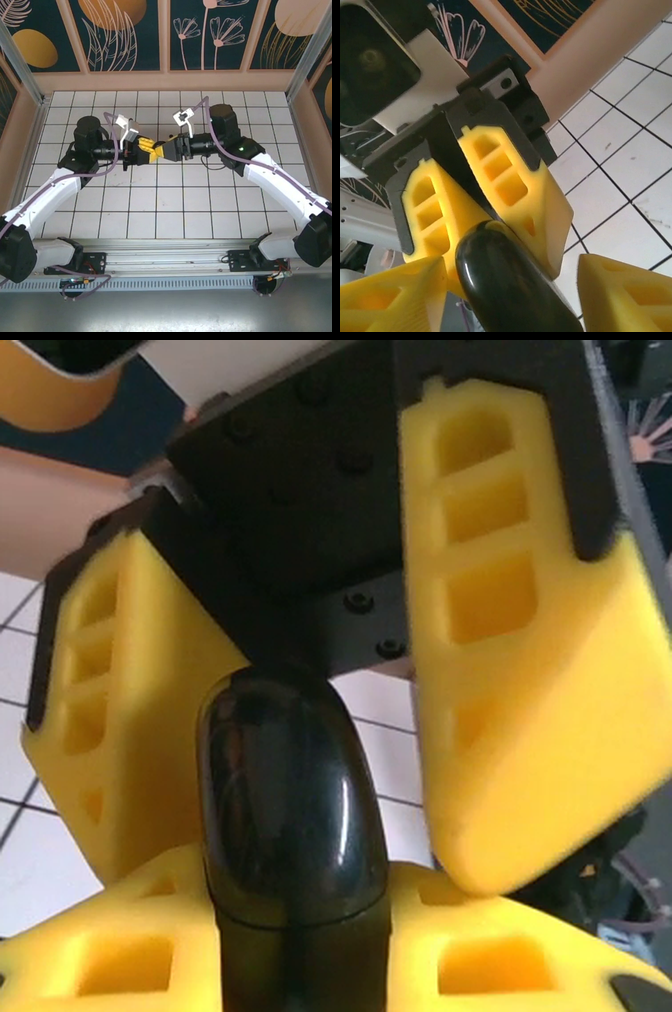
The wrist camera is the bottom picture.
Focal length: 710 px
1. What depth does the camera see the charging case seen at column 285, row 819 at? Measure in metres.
0.071 m
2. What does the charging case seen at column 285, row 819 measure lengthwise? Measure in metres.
0.036 m
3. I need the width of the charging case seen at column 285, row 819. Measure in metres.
0.020 m
